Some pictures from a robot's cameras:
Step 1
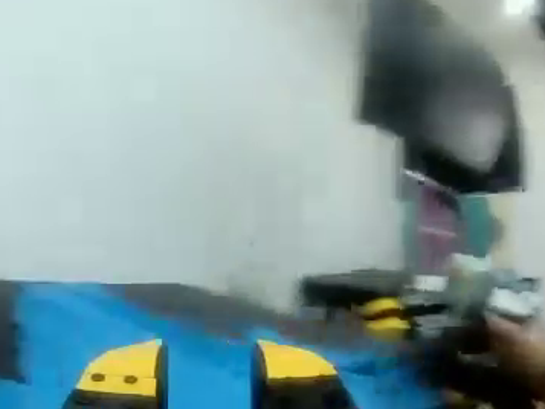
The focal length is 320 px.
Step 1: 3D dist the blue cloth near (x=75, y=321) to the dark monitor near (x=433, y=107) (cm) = 81.1
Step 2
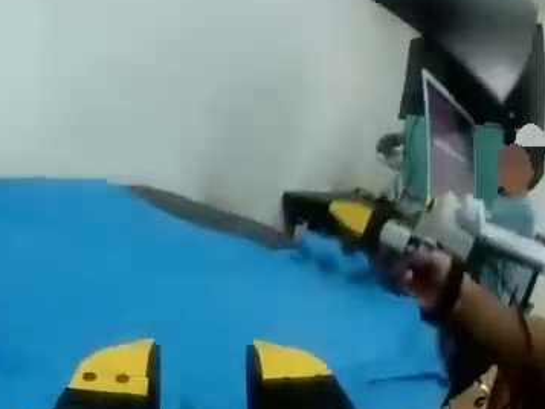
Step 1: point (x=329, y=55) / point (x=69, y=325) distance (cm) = 178.5
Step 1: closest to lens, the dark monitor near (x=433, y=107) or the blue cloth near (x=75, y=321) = blue cloth
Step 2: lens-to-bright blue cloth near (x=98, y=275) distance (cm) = 24.0
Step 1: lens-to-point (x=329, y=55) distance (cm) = 169.7
